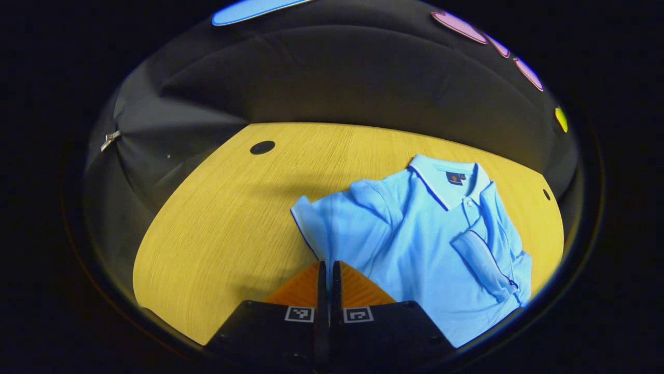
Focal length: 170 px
The photo places the light blue polo shirt @ column 430, row 244 at a depth of 0.155 metres.
The distance from the camera to the wooden table @ column 223, row 223 is 0.183 metres.
Between point column 272, row 214 and point column 339, row 139, the one that lies farther from the camera is point column 339, row 139.
